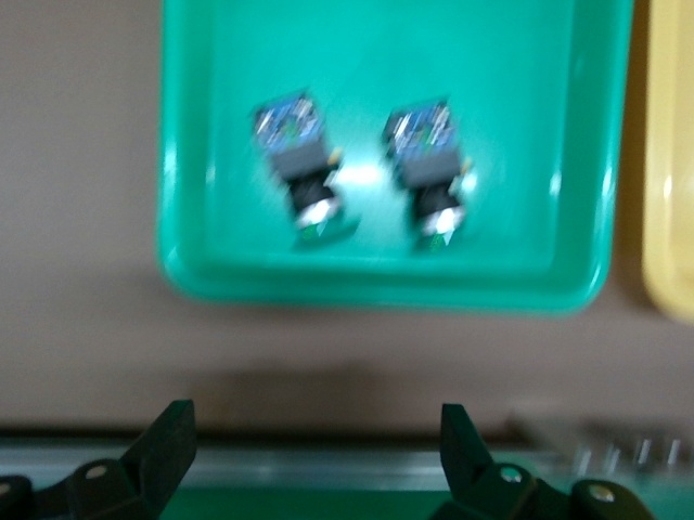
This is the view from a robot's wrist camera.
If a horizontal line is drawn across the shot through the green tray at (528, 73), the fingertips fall below it.
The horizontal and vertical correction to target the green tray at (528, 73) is 0.120 metres right and 0.162 metres up.
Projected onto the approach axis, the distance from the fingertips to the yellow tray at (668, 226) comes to 0.076 metres.
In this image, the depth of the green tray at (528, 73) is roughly 0.251 metres.
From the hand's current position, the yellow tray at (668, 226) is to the right.
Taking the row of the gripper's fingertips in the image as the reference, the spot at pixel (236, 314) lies above it.
